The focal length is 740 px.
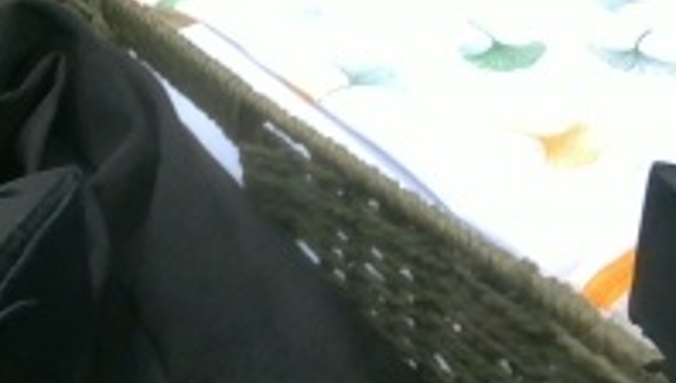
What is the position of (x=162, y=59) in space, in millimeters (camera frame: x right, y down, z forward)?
(-59, -44, 243)

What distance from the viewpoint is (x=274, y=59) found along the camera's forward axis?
0.444 metres

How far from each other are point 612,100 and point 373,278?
273 mm

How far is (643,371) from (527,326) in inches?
1.02

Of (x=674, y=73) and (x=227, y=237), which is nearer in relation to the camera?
(x=227, y=237)

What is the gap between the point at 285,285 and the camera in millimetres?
194

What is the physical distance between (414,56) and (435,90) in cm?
3.8

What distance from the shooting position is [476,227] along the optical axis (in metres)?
0.346

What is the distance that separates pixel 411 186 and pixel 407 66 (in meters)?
0.109

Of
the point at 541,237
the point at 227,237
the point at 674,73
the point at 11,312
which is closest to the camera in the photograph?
the point at 11,312

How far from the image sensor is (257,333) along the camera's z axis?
17.9cm

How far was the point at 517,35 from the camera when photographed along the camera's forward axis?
479mm

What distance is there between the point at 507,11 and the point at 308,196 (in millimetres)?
339

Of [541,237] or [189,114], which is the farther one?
[541,237]

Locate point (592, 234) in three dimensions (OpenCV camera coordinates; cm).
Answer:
(11.5, 1.9, 34.5)

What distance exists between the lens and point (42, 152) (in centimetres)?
19.4

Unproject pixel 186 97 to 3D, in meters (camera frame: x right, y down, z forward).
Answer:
(-0.050, -0.031, 0.239)

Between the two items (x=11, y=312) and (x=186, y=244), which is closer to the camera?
(x=11, y=312)

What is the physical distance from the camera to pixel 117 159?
0.626 ft

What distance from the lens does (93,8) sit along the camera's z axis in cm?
27.2

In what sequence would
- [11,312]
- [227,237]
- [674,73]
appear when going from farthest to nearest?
[674,73]
[227,237]
[11,312]

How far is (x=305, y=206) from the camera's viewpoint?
215mm

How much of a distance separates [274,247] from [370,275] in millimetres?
28
